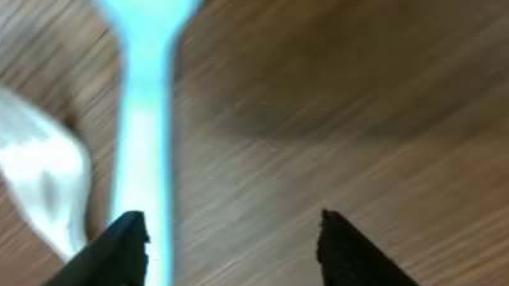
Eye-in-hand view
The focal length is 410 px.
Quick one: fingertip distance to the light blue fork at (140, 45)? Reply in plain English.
I'd put it at 52 millimetres.
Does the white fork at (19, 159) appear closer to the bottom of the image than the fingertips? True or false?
False.
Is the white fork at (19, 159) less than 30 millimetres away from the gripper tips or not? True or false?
false
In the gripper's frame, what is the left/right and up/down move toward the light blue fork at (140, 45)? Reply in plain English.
Go 24 millimetres to the left and 33 millimetres up.
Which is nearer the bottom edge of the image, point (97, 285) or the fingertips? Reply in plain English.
Point (97, 285) is nearer the bottom of the image than the fingertips.
